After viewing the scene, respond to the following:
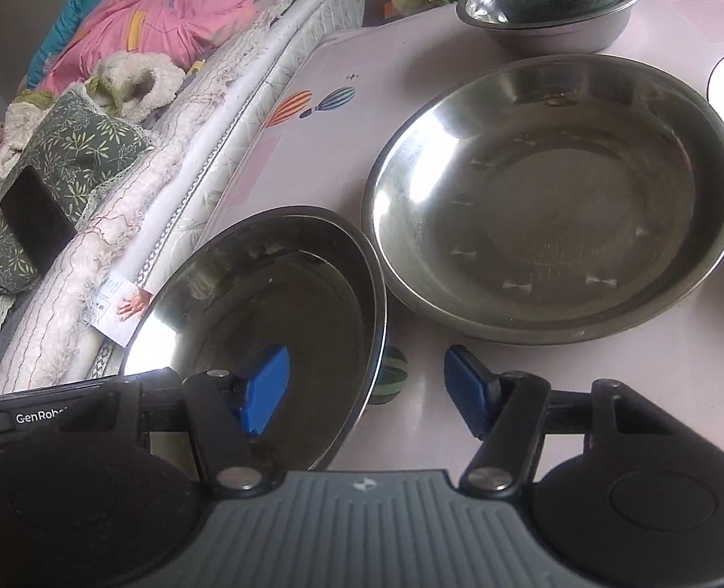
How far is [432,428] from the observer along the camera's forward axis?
0.583ft

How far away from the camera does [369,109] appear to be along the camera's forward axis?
35.6 cm

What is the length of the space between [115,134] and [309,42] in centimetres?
48.1

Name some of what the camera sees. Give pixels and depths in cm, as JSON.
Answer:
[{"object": "small steel bowl", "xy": [546, 29], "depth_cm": 23.1}, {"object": "wide steel bowl", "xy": [267, 305], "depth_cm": 26.6}]

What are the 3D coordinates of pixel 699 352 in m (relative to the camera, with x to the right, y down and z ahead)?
(0.137, 0.028, 0.133)

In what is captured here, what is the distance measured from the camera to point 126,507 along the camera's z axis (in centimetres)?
4.8

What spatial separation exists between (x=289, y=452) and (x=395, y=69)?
0.357 meters

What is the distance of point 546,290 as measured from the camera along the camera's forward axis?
0.185 metres

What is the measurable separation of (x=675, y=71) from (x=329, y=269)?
0.283m

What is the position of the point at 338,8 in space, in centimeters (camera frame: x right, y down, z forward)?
(-5.9, -70.5, 88.7)

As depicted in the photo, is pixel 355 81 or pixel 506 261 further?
pixel 355 81

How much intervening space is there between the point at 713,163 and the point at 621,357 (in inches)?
3.95

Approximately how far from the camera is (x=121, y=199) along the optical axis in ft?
1.262

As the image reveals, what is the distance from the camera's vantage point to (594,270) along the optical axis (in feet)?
0.582

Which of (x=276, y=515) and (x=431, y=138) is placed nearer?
(x=276, y=515)

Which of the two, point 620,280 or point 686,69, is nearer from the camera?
point 620,280

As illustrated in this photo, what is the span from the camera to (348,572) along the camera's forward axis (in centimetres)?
4.3

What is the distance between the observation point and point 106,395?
8.1 centimetres
